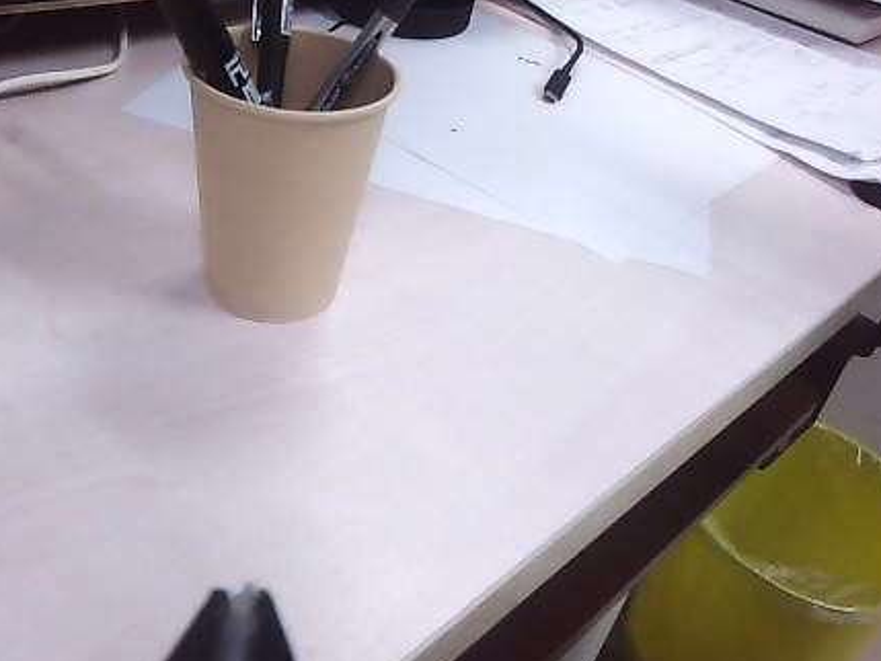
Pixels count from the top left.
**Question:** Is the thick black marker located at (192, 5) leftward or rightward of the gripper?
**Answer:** The thick black marker located at (192, 5)? left.

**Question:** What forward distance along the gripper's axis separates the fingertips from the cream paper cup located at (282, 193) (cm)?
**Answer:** The cream paper cup located at (282, 193) is 22.4 cm ahead.

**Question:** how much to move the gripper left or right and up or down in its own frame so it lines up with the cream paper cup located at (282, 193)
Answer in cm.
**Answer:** The sideways and vertical offset from the gripper's axis to the cream paper cup located at (282, 193) is 1.1 cm to the left and 5.9 cm down.

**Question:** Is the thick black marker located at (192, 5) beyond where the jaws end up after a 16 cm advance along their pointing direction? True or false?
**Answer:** true

